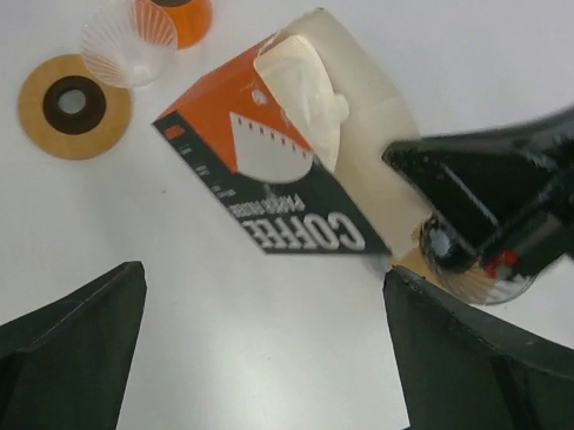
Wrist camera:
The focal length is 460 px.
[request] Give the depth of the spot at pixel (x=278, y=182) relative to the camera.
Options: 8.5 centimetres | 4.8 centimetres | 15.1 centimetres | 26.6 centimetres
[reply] 26.6 centimetres
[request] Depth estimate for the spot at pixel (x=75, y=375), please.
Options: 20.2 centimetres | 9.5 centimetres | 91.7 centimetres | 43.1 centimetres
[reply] 9.5 centimetres
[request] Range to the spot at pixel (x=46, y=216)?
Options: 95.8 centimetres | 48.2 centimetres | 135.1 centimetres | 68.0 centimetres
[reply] 48.2 centimetres
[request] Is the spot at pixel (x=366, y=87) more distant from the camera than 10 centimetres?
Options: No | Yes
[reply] Yes
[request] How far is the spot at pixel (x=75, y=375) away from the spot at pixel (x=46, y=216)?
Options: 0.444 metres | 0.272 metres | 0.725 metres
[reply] 0.444 metres
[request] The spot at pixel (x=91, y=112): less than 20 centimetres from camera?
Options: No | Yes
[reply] No
